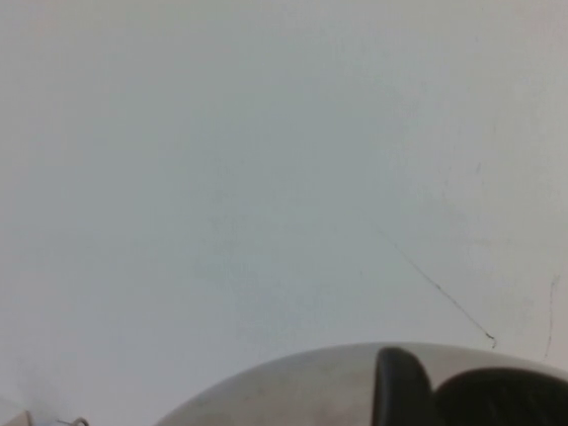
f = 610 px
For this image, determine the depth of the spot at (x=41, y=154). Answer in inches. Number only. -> 25.1
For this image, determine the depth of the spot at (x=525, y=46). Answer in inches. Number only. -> 15.4
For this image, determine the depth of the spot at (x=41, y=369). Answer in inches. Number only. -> 29.0
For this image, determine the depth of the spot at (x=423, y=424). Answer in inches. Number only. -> 3.5
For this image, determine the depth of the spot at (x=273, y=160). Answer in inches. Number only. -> 19.9
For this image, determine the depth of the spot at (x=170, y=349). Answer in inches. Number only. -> 24.4
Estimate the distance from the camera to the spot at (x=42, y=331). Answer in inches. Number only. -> 28.2
